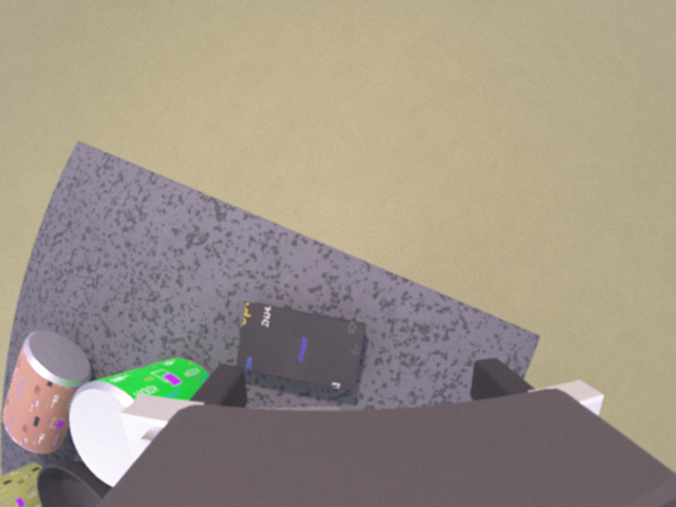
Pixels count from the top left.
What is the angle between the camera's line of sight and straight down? About 8 deg
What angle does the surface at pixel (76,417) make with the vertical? About 89 deg
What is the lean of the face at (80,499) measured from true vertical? About 90 deg
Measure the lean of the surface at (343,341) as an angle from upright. About 90 deg
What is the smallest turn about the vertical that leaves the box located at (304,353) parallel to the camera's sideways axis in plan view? About 10 deg
